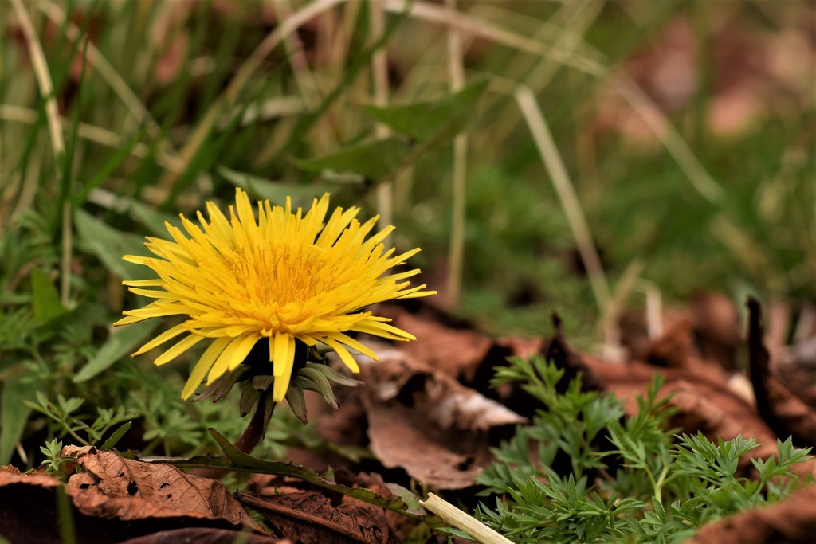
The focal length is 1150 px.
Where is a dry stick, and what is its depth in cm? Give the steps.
Position in the image: (565, 195)
Endpoints: (522, 86), (607, 307)
Size in pixels = √((607 - 522)² + (307 - 86)²) = 237 px
True size ≈ 4.9 cm
Depth = focal length · true size / size in pixels = 1150 · 4.9 / 237 = 23.8 cm
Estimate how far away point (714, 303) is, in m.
0.255
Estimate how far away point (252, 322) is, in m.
0.137
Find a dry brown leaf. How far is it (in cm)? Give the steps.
Position in the image: (147, 490)
Endpoints: (72, 475), (260, 526)
Size in pixels = √((260 - 72)² + (526 - 475)²) = 195 px
True size ≈ 2.4 cm
Depth = focal length · true size / size in pixels = 1150 · 2.4 / 195 = 14.2 cm
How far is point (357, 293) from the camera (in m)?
0.138
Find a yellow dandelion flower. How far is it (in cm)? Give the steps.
Position in the image: (271, 284)
Endpoints: (114, 324), (417, 272)
Size in pixels = √((417 - 114)² + (324 - 272)²) = 307 px
True size ≈ 3.8 cm
Depth = focal length · true size / size in pixels = 1150 · 3.8 / 307 = 14.2 cm
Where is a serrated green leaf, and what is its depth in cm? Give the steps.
Position in the image: (432, 113)
Endpoints: (376, 120), (484, 91)
Size in pixels = √((484 - 376)² + (120 - 91)²) = 112 px
True size ≈ 1.9 cm
Depth = focal length · true size / size in pixels = 1150 · 1.9 / 112 = 19.5 cm
